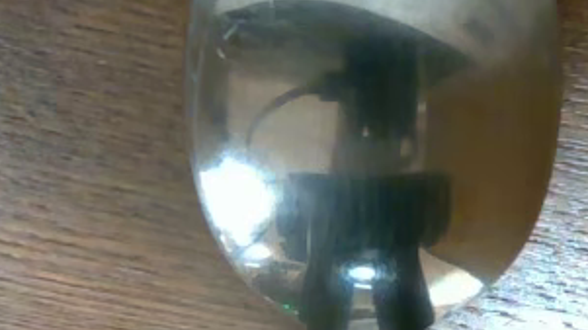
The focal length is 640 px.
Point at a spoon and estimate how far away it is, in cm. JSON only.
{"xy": [376, 63], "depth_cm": 7.4}
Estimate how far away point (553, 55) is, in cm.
7.7
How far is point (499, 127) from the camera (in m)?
0.08
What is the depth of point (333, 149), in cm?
7.7
